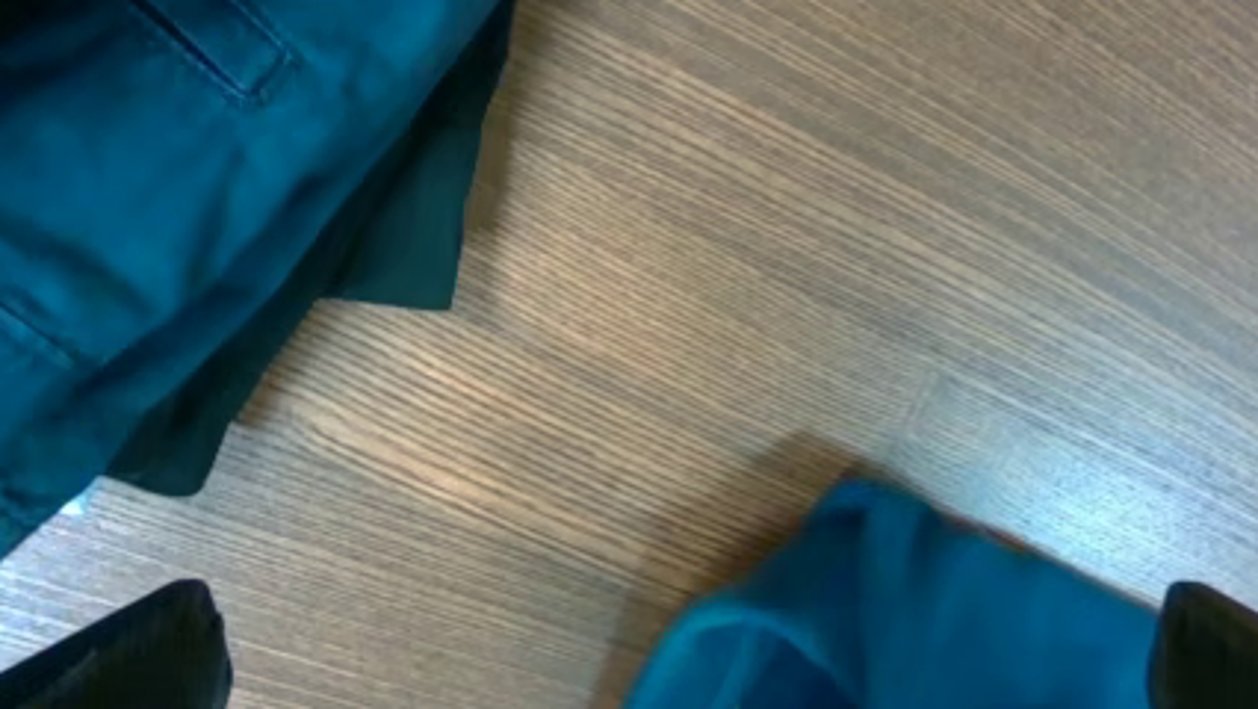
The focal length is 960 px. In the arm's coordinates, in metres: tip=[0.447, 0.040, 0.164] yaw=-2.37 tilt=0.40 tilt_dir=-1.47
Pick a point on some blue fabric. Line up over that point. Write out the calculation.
Blue fabric: pixel (919, 663)
Where the gripper would land: (530, 320)
Error right in the picture ≈ 0.110 m
Error up in the picture ≈ -0.102 m
Picture right, in the arm's axes = (cos(yaw), sin(yaw)) = (cos(-2.37), sin(-2.37)) = (-0.717, -0.697)
Picture up, in the arm's axes = (-sin(yaw), cos(yaw)) = (0.697, -0.717)
Move = error right × picture right + error up × picture up = 0.110 × (-0.717, -0.697) + (-0.102) × (0.697, -0.717) = (-0.150, -0.004) m
New position = tip + move = (0.447, 0.040) + (-0.150, -0.004) = (0.297, 0.036) m
Distance to move = √((-0.150)² + (-0.004)²) = 0.150 m
Lined up before the move (within 0.02 m)? 0.150 ≥ 0.02, so no
